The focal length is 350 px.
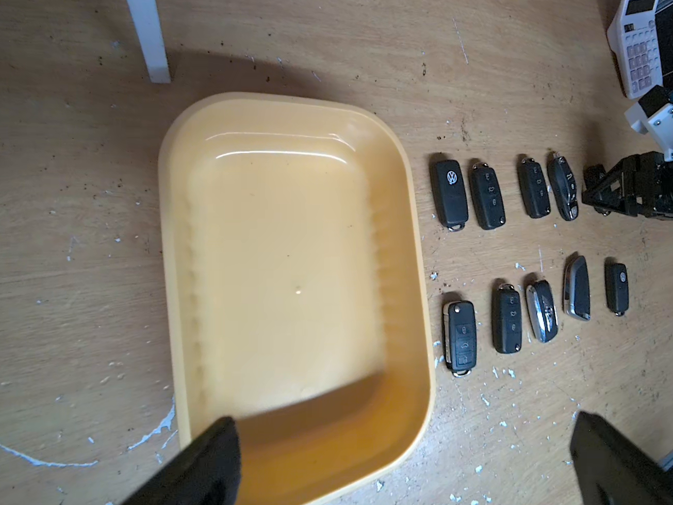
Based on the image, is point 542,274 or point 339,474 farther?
point 542,274

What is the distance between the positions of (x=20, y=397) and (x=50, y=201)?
11.2cm

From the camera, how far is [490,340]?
0.368m

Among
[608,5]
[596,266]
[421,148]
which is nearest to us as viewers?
[421,148]

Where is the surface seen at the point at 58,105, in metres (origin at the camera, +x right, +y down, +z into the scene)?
(-0.177, -0.091, 0.262)

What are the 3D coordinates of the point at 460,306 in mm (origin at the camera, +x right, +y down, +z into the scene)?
(126, 51, 336)

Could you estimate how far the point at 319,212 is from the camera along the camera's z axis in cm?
30.6

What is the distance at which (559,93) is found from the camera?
0.434 meters

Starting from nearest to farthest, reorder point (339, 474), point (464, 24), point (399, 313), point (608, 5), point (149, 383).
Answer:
point (339, 474), point (149, 383), point (399, 313), point (464, 24), point (608, 5)

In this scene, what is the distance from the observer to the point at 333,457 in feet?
0.869

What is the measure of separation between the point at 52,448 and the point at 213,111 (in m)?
0.216

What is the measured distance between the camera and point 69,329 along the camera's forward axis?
25.8 cm

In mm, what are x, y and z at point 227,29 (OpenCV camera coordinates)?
(-86, -171, 297)

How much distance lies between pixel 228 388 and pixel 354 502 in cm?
14.6

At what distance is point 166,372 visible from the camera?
0.893ft

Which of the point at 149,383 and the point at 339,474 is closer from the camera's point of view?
the point at 339,474

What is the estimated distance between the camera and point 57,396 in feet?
0.837

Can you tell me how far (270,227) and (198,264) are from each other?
0.185 ft

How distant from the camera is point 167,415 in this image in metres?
0.271

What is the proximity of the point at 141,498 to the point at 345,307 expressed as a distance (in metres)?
0.234

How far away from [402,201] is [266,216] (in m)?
0.110

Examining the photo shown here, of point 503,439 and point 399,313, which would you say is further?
point 503,439

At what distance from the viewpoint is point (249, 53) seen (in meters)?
0.301
